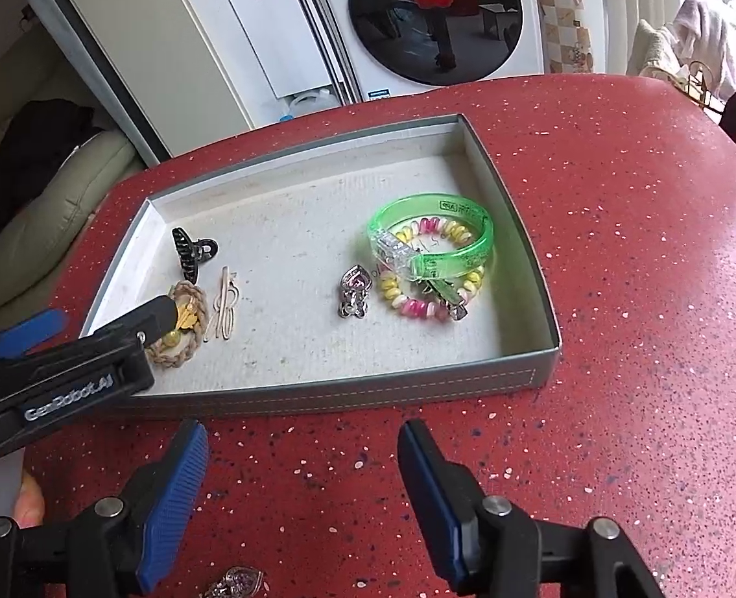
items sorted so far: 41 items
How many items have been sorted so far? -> So far, 41 items have been sorted.
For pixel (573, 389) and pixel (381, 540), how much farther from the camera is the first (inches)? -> About 0.9 in
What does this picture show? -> It shows robot-style grippers near an open box of bracelets and hair accessories on a table.
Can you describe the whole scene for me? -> A shallow box with a pale inside sits on a speckled table, holding bracelets, hair accessories and small shiny ornaments. Black gripper jaws with blue pads reach in from the bottom, and another gripper arm comes in from the left. A front-loading machine with a round dark door stands in the background.
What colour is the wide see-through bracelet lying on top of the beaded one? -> The wide see-through bracelet is green.
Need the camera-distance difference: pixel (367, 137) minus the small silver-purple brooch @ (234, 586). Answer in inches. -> About 6.2 in
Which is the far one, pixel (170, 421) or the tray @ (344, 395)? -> Pixel (170, 421)
